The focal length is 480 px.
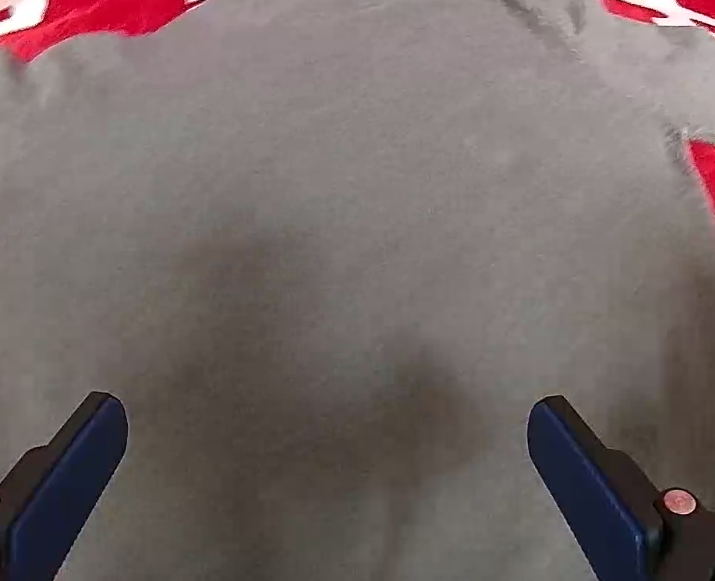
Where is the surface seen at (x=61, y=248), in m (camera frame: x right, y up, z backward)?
(-0.138, 0.018, -0.194)

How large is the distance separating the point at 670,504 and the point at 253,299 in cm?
15.5

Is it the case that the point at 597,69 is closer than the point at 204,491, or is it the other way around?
the point at 204,491

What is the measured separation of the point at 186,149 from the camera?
0.701 ft

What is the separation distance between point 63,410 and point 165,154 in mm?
128

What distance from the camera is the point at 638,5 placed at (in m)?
0.333

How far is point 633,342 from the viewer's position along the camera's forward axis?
175 mm

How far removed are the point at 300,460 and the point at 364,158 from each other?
5.13 inches

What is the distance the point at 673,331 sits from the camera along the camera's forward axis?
0.177 metres

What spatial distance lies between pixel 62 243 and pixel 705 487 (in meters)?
0.307

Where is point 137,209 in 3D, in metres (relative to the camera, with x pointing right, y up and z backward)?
(-0.099, 0.036, -0.199)

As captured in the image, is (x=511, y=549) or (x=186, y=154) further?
(x=186, y=154)

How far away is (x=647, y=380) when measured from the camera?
0.169 metres

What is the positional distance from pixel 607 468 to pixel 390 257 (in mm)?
124

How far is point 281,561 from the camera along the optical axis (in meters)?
0.146

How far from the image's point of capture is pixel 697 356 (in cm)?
17.3

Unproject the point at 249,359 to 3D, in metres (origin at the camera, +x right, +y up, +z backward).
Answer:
(-0.039, -0.026, -0.174)

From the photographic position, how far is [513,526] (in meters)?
0.149

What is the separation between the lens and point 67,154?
0.727 ft

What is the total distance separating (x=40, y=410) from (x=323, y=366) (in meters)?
0.123
